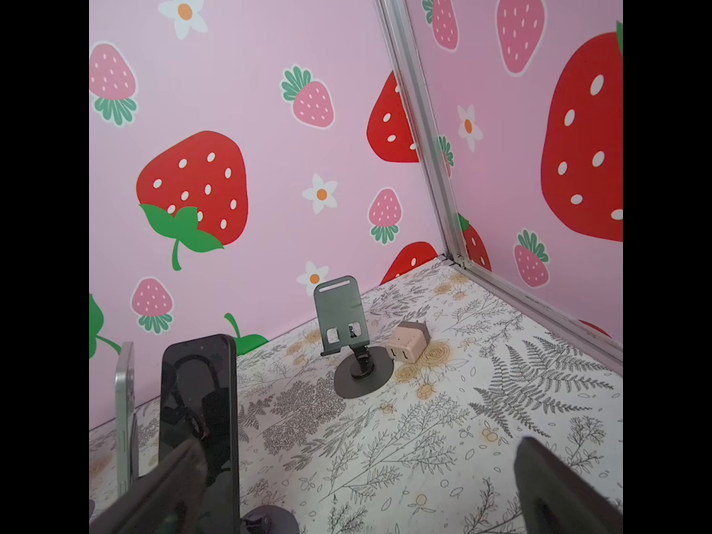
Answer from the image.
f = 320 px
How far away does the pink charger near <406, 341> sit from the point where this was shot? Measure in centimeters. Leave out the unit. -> 39
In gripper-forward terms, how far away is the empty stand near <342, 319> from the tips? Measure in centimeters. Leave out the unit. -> 26
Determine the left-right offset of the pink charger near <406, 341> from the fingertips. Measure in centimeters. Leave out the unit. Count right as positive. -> 6
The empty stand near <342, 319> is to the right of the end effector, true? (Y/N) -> N
